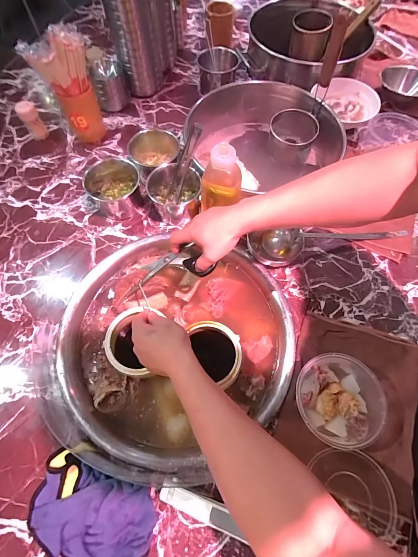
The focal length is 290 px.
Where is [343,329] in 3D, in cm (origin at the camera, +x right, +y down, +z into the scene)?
(25.9, 9.8, 54.8)

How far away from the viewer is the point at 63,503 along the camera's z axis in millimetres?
415

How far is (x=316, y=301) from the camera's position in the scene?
22.74 inches

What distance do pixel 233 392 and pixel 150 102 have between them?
821 millimetres

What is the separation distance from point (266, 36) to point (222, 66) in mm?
306

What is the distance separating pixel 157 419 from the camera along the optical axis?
1.653ft

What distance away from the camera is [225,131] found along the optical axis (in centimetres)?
81.1

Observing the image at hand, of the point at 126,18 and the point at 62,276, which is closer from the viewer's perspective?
the point at 62,276

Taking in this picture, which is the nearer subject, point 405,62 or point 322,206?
point 322,206

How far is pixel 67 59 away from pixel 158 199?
0.346 m

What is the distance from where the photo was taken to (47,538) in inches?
16.12

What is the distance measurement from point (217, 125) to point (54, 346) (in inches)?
27.38

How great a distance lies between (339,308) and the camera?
1.875ft

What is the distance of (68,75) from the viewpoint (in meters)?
0.633

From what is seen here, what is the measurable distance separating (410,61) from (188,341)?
1.174m

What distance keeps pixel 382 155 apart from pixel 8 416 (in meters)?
0.693

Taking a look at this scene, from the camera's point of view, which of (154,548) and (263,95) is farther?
(263,95)

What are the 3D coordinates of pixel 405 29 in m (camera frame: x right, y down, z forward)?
(0.693, -0.876, 1.005)

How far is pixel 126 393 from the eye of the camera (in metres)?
0.523

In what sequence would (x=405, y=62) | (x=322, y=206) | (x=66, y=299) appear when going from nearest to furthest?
1. (x=322, y=206)
2. (x=66, y=299)
3. (x=405, y=62)

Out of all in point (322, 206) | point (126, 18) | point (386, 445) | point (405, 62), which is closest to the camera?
point (322, 206)

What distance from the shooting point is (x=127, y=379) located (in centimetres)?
52.6

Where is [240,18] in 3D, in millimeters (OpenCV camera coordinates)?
(111, -922, 1012)
